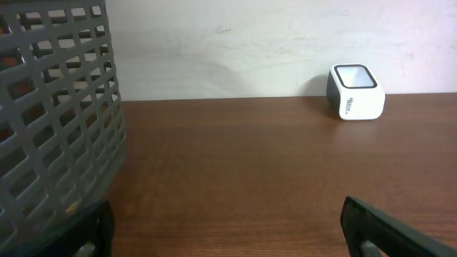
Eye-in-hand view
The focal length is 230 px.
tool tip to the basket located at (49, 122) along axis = 4.8 inches
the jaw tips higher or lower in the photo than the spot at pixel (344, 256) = higher
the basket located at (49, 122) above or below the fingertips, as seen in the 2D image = above
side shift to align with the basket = 6.5 inches left
